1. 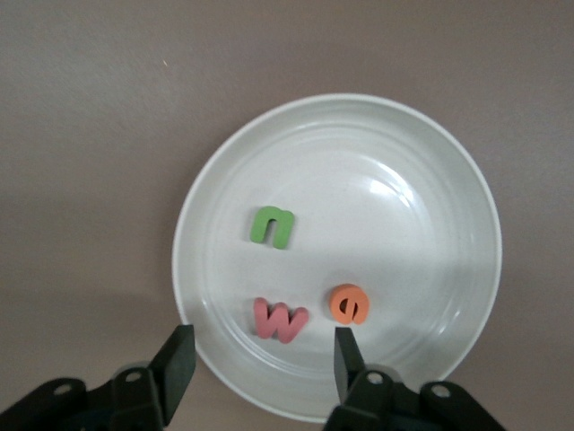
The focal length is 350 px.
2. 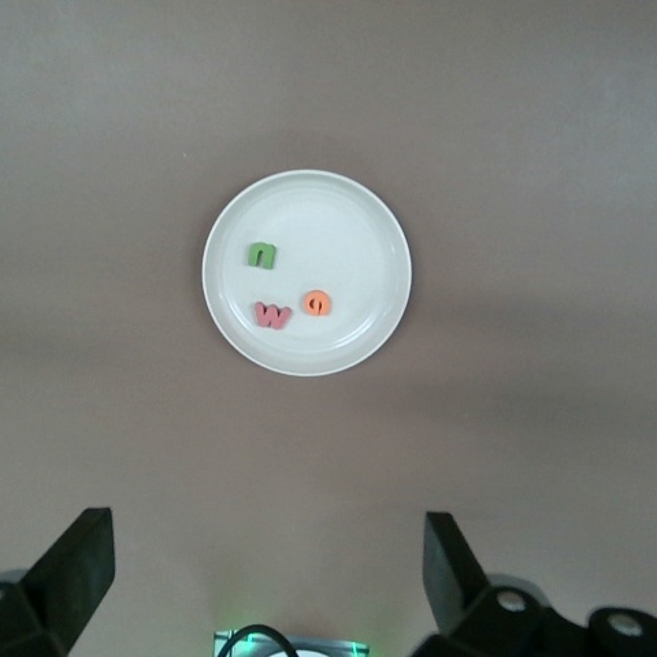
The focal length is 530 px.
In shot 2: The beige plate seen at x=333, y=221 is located 0.381 metres from the end effector's fingertips.
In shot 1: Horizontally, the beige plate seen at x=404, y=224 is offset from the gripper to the right.
